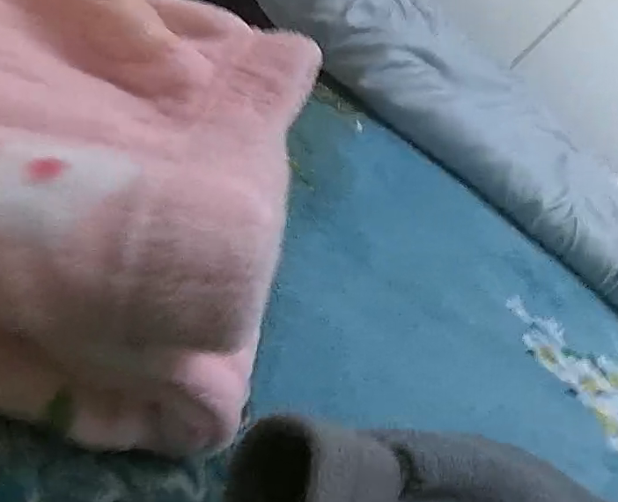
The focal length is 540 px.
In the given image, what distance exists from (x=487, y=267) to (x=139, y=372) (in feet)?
1.265

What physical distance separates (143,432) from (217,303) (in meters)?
0.068

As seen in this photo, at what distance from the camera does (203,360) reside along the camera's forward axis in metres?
0.147

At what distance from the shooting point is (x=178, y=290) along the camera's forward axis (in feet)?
0.360

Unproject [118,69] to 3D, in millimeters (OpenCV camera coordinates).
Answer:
(-69, -69, 181)

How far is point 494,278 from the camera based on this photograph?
46.1 centimetres

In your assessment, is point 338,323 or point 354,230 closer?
point 338,323

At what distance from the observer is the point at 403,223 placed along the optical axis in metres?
0.421

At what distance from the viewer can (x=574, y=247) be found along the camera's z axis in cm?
59.5

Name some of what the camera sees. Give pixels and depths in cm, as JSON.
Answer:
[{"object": "blue floral bed cover", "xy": [414, 296], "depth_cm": 35.5}, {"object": "rolled grey-blue quilt", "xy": [475, 76], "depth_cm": 68.1}]

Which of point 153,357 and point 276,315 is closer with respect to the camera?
point 153,357

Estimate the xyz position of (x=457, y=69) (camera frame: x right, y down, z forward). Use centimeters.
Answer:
(17.3, -23.1, 62.1)

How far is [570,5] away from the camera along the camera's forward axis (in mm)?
1515

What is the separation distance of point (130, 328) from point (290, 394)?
0.128m

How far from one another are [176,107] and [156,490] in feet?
0.424

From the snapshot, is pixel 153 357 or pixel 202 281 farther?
pixel 153 357

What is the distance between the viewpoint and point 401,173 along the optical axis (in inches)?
19.24

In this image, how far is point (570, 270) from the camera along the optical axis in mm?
611
